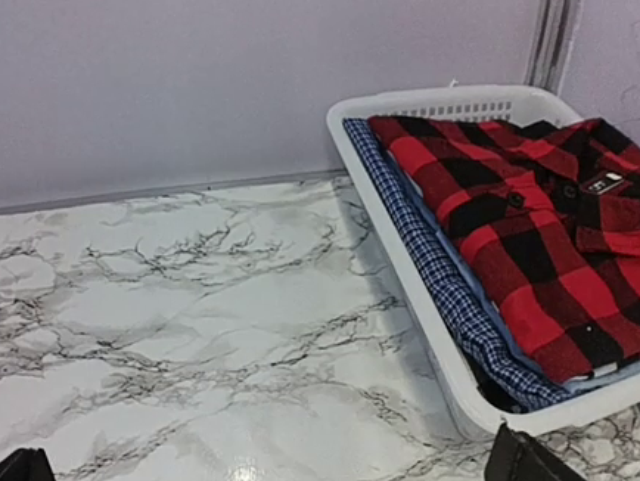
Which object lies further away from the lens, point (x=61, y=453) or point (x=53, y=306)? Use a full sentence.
Of point (x=61, y=453) and point (x=53, y=306), the camera is farther from point (x=53, y=306).
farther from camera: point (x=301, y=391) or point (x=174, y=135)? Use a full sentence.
Comparing how far point (x=301, y=391) and point (x=174, y=135) are from the camera, the farther is point (x=174, y=135).
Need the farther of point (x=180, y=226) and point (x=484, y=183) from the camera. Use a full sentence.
Seen from the camera, of point (x=180, y=226) and point (x=484, y=183) the further one is point (x=180, y=226).
